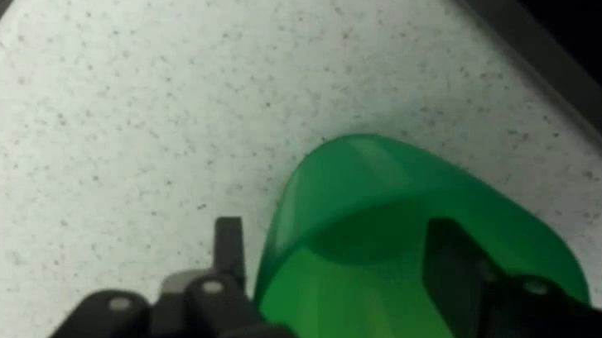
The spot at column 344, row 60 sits 19.6 centimetres from the camera.
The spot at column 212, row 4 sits 18.6 centimetres from the camera.
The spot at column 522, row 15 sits 19.2 centimetres from the camera.
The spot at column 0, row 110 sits 19.1 centimetres from the camera.
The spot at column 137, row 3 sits 18.4 centimetres from the camera.
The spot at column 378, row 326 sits 20.2 centimetres from the camera.
